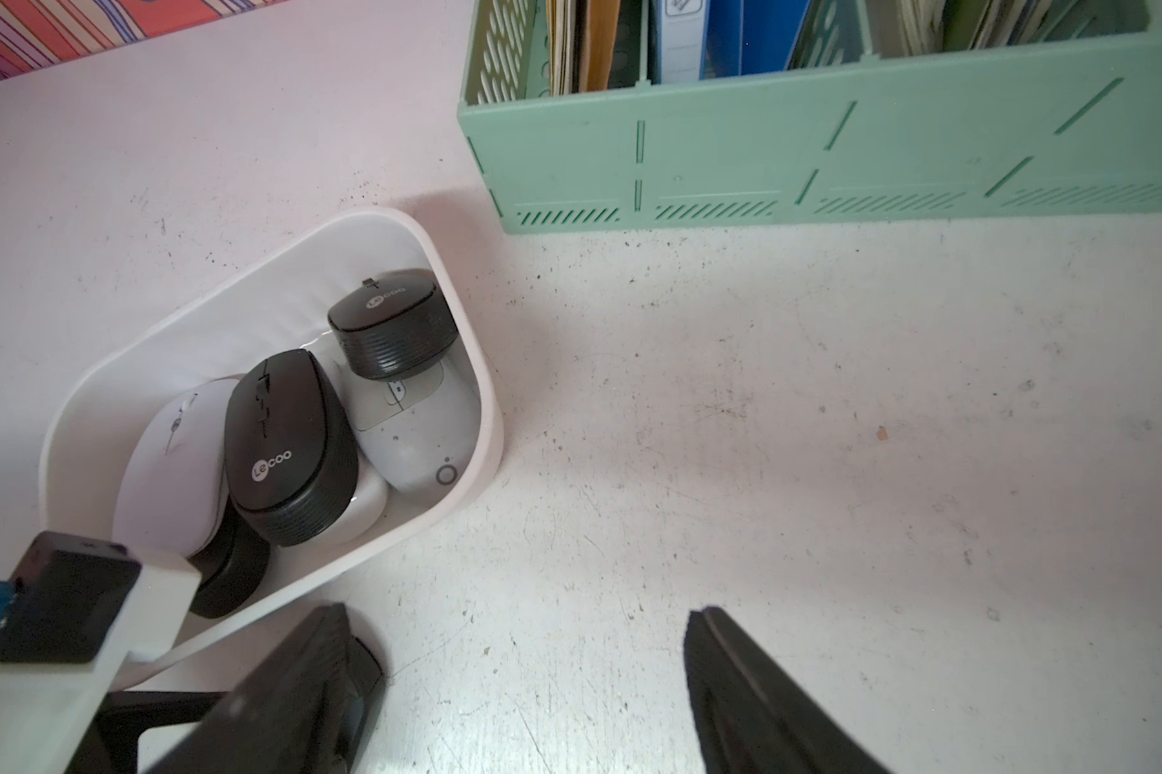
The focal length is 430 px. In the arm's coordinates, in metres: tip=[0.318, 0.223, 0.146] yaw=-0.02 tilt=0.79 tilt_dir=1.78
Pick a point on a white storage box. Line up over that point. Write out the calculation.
White storage box: at (264, 313)
Where the gripper would land: (585, 574)
Error right in the picture ≈ -0.189 m
Error up in the picture ≈ 0.137 m
Picture right, in the arm's axes = (cos(yaw), sin(yaw)) = (cos(-0.02), sin(-0.02)) = (1.000, -0.020)
Picture up, in the arm's axes = (-sin(yaw), cos(yaw)) = (0.020, 1.000)
Move = error right × picture right + error up × picture up = -0.189 × (1.000, -0.020) + 0.137 × (0.020, 1.000) = (-0.186, 0.141) m
Goal = tip + move = (0.318, 0.223) + (-0.186, 0.141) = (0.132, 0.364) m
Length of the move = √((-0.186)² + 0.141²) = 0.233 m
Lined up to begin with (within 0.02 m)? 0.233 ≥ 0.02, so no
